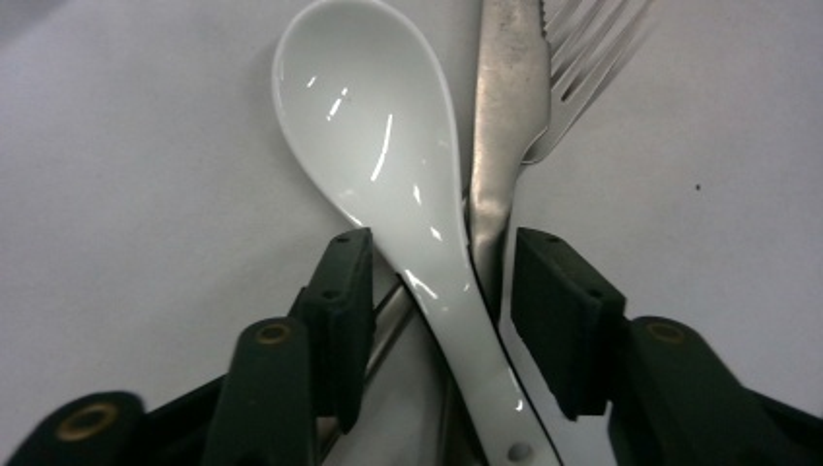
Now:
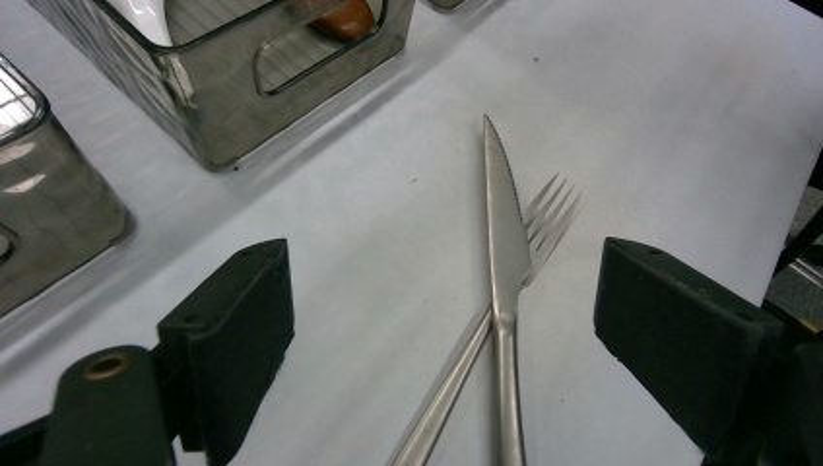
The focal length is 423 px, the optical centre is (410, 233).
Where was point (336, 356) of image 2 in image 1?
[199, 276]
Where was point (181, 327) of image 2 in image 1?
on the gripper
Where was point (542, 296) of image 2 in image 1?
[565, 178]
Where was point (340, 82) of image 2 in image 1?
out of view
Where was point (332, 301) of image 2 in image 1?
[195, 185]
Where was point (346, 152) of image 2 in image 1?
out of view
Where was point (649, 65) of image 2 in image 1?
out of view
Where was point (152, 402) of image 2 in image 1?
on the gripper
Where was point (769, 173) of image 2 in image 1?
out of view
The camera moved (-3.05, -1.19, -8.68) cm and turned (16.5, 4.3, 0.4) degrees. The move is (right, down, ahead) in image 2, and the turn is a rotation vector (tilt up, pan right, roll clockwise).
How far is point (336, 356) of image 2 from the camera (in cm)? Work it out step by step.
In image 1: (199, 276)
Lens distortion: small
Without the rotation = (199, 276) rotated by (-16.5, -4.3, -0.4) degrees = (140, 413)
Shift in x = 140 − 336 = -196 px
Pixels from centre = 140 − 410 = -270 px
Depth = (focal length × move right − pixels from centre × move ahead) ÷ shift = (423 × (-3.05) − (-270) × (-8.68)) ÷ (-196) = (-1290.15 − 2343.6) ÷ (-196) = -3633.75 ÷ (-196) = 18.5 cm
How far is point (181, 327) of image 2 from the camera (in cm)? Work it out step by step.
In image 1: it moves with the camera, so can't triangulate
Estimated depth ≈ 6.4 cm
